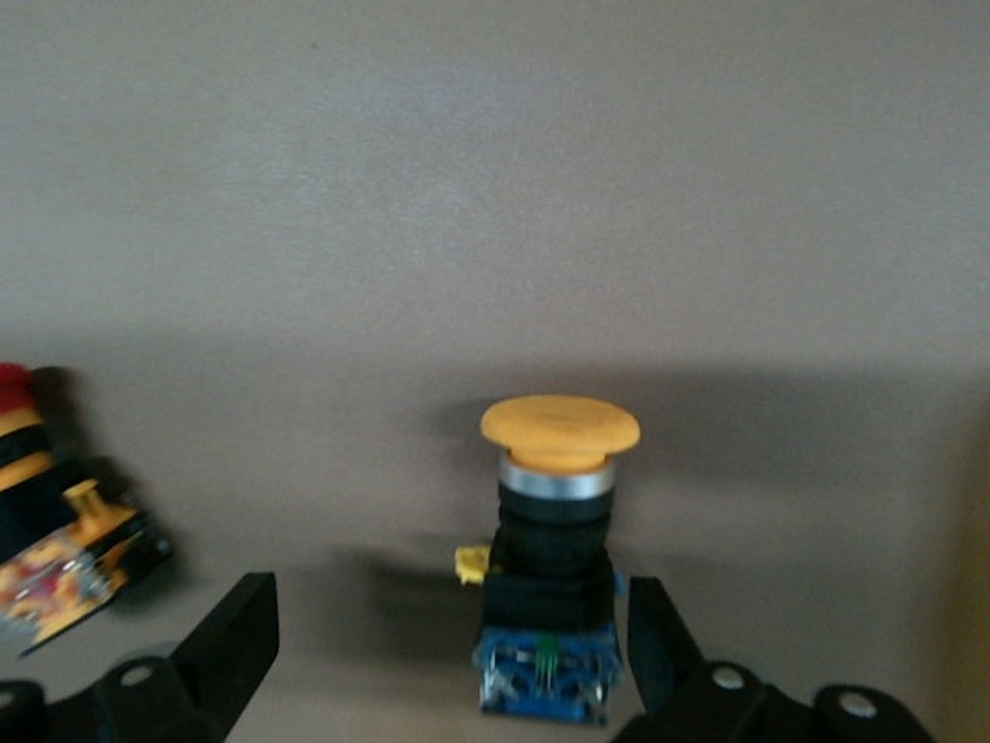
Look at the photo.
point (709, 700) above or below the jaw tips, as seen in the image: Below.
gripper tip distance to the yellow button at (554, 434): 59 mm.
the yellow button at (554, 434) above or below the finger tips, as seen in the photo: Above.
